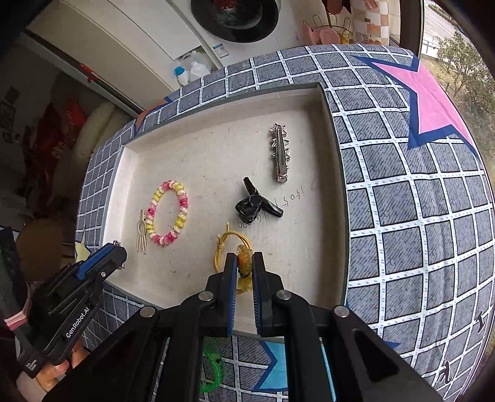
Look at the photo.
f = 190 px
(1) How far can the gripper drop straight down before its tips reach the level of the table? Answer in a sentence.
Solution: The tool tip's height over the table is 3.0 cm.
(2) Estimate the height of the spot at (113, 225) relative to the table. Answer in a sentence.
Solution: Measured up from the table, the spot at (113, 225) is at 1.6 cm.
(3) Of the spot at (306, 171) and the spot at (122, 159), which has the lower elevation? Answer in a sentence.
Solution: Of the spot at (306, 171) and the spot at (122, 159), the spot at (306, 171) is lower.
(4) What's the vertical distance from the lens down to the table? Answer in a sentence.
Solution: The camera is 15.4 cm above the table.
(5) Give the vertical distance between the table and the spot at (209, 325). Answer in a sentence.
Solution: Measured up from the table, the spot at (209, 325) is at 9.4 cm.
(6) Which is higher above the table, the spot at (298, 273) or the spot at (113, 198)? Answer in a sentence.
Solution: The one that's higher is the spot at (113, 198).
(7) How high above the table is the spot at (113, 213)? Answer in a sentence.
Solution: The spot at (113, 213) is 1.9 cm above the table.
